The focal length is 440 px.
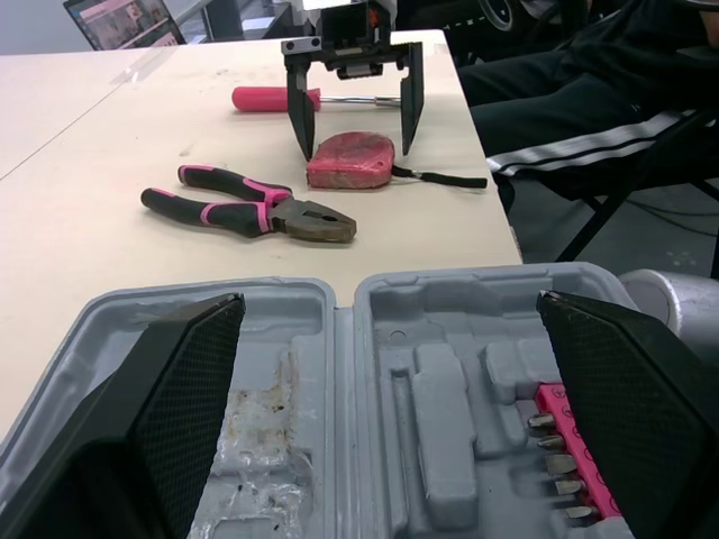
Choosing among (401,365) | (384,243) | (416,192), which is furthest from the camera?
(416,192)

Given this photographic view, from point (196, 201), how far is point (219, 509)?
199 mm

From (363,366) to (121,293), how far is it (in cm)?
12.3

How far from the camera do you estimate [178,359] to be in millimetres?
67

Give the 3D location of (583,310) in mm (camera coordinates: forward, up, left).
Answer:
(85, -8, -44)

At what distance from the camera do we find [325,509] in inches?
5.44

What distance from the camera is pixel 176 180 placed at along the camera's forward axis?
337 mm

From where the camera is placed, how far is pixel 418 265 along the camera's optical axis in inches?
9.33

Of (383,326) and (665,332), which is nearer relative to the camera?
(665,332)

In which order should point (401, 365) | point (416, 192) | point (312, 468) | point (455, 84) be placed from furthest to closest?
point (455, 84) > point (416, 192) > point (401, 365) > point (312, 468)

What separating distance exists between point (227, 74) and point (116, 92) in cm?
12.6

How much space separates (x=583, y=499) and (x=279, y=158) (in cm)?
29.3

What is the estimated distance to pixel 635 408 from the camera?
2.69 inches

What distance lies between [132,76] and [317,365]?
52.6 centimetres

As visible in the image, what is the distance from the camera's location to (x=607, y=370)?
7.6cm

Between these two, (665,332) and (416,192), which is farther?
(416,192)

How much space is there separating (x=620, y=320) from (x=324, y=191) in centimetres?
25.3

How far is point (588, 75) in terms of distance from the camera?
843mm

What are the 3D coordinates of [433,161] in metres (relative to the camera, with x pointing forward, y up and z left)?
(0.324, 0.079, -0.055)

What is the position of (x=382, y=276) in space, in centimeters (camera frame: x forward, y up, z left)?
(20.5, -0.3, -1.2)

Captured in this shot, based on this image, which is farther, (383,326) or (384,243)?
(384,243)

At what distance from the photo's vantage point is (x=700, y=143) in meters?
0.81

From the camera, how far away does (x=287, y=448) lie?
0.16 metres
